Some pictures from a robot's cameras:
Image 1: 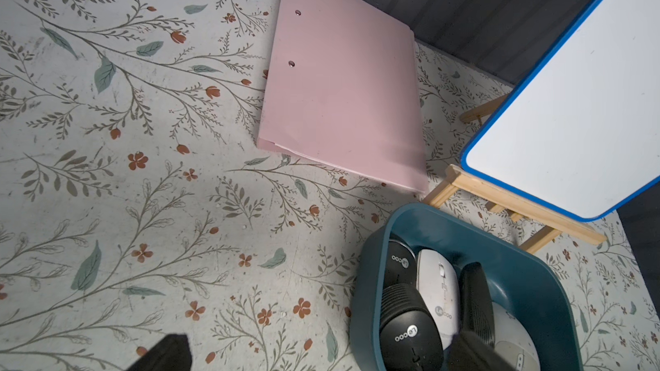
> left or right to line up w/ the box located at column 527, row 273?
right
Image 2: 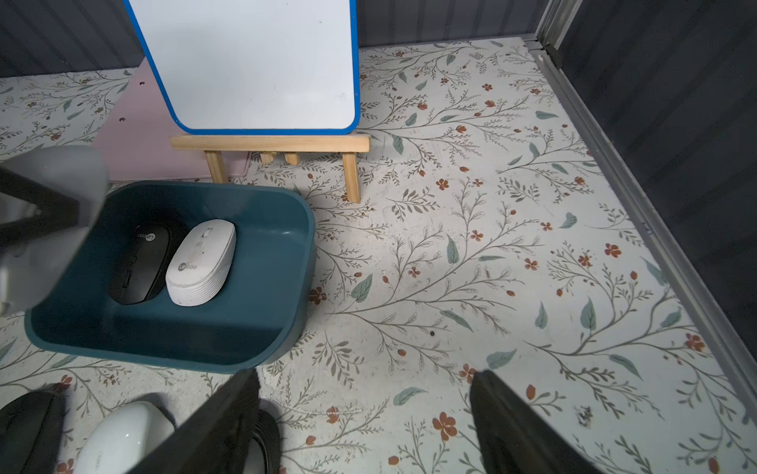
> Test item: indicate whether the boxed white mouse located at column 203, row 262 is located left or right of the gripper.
left
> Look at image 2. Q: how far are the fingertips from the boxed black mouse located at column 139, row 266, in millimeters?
310 mm
